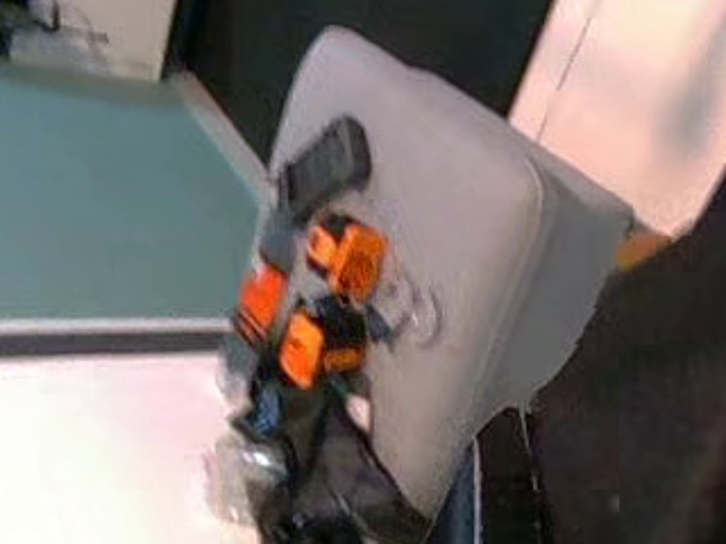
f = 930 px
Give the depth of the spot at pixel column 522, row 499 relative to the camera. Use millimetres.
Roughly 78 mm from the viewpoint.
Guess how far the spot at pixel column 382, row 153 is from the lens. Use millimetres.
1106 mm or so.
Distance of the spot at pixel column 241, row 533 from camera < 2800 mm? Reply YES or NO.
YES.
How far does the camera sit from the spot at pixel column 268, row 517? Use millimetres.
1129 mm or so.
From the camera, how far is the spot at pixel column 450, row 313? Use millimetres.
998 mm from the camera.
